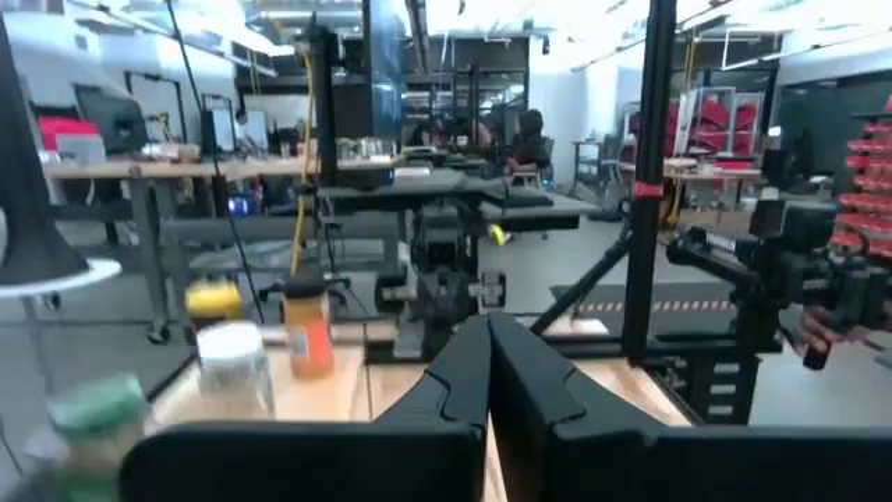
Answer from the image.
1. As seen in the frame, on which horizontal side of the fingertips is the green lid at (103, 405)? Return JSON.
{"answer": "left"}
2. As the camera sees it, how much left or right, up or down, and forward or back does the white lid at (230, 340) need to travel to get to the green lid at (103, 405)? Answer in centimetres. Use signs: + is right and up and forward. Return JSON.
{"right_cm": -4.2, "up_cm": -2.6, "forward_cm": -8.0}
